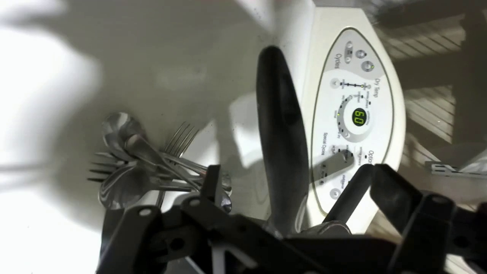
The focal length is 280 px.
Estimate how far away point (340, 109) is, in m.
0.50
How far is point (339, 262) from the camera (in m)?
0.09
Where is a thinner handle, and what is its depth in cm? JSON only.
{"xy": [350, 194], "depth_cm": 39.3}
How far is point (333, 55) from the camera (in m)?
0.53
